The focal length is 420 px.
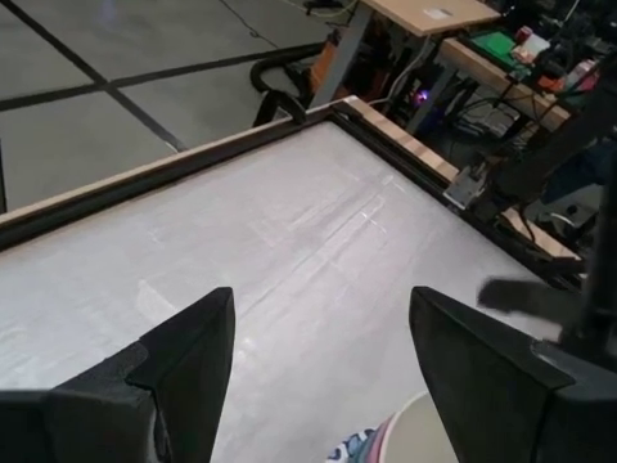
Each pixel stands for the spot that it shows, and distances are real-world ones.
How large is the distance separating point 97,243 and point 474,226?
2.237 ft

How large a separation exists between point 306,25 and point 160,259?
12.477 ft

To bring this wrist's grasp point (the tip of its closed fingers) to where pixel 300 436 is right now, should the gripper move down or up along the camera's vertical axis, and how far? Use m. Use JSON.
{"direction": "down", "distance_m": 0.178}

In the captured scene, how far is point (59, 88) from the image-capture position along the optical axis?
5.957 ft

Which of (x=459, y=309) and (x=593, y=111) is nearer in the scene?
(x=459, y=309)

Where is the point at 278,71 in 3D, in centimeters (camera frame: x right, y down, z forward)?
(-21.5, -111.8, 291.0)

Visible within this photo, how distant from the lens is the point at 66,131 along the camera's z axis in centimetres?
164.5

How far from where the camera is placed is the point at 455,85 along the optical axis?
232.4cm

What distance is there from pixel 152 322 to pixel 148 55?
2325mm

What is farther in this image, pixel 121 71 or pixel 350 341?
pixel 121 71

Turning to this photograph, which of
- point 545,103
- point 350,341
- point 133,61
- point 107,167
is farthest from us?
point 133,61

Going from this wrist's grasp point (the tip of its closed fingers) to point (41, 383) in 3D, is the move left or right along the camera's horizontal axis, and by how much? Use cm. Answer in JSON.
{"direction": "left", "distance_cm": 22.7}

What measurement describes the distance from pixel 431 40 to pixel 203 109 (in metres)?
1.188

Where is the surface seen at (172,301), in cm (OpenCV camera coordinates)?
(-14.7, 7.6, 44.1)

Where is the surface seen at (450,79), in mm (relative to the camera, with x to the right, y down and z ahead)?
(720, -776, 2165)

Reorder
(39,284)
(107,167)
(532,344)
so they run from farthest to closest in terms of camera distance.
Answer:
(107,167) → (39,284) → (532,344)

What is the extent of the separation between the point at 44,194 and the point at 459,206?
52.63 inches

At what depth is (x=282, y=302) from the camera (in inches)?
19.93

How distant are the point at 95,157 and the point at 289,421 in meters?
1.549

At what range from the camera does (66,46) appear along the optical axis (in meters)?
2.048

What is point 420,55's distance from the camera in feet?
7.450

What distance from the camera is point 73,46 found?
208.6 cm

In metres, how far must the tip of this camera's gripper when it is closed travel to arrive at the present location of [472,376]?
0.042

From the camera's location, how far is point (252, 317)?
18.59 inches

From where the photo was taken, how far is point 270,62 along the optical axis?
9.471ft

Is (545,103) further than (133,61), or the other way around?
(133,61)

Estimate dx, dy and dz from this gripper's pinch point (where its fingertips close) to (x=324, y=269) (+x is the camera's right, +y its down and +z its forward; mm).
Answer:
(18, 32, 469)
